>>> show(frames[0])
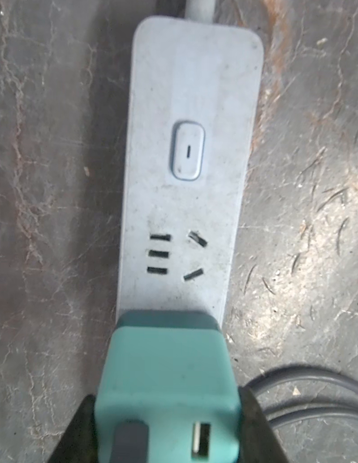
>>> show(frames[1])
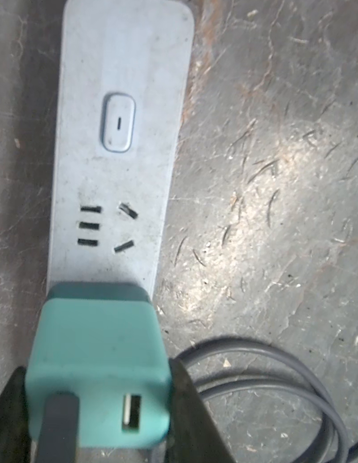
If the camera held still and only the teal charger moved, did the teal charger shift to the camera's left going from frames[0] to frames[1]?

yes

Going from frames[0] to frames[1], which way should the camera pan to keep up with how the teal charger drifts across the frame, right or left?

left

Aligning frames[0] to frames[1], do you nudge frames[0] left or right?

left

